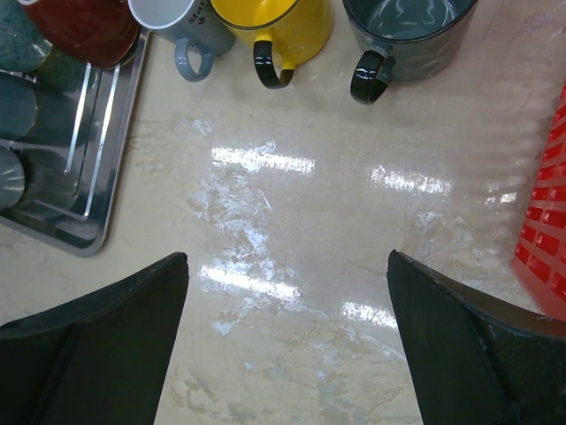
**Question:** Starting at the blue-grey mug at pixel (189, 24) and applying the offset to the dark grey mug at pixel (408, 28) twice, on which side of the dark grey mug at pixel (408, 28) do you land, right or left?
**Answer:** right

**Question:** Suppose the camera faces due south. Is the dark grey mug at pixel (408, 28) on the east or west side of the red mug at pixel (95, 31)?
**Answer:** west

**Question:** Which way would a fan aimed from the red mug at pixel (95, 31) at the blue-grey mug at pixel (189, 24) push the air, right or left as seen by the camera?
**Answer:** right

